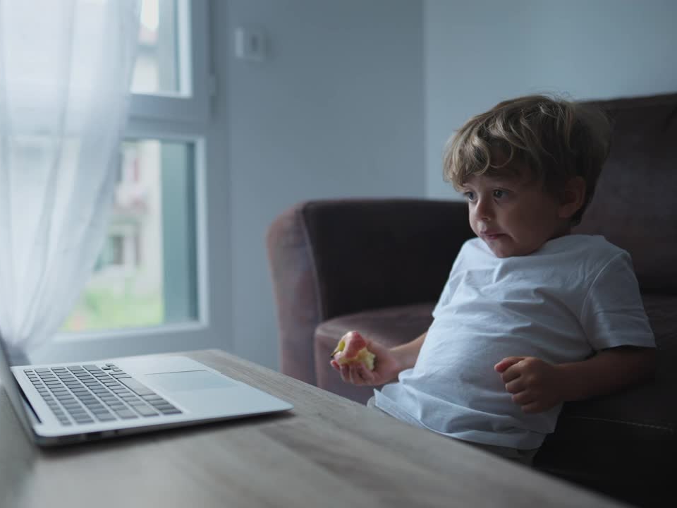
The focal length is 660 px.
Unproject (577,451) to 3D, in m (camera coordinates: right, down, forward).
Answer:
(0.30, 0.25, 0.85)

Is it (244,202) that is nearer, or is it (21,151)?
(21,151)

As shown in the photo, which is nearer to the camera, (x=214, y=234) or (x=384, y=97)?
(x=214, y=234)

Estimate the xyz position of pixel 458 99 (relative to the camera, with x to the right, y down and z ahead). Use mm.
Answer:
(467, -605, 2612)

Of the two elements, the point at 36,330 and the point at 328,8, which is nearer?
the point at 36,330

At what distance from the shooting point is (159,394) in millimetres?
659

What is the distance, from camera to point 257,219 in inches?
89.3

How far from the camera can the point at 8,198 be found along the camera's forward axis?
5.56 feet

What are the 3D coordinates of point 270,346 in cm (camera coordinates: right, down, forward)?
(-24, 32, 230)

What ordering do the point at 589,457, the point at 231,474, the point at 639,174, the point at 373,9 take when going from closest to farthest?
1. the point at 231,474
2. the point at 589,457
3. the point at 639,174
4. the point at 373,9

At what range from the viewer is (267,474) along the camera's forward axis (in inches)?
18.4

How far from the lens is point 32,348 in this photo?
5.84 ft

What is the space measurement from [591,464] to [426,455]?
43 cm

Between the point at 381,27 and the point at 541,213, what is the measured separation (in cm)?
182

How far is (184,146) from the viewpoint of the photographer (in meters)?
2.23

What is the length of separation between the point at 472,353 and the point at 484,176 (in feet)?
0.84

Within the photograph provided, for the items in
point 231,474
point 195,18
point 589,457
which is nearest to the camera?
point 231,474

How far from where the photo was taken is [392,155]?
264cm

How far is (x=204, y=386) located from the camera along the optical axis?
2.31 ft

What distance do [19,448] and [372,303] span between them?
1.11 m

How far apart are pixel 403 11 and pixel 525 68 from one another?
22.6 inches

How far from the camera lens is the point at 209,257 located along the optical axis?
2186 mm

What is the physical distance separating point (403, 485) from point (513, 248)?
0.60 meters
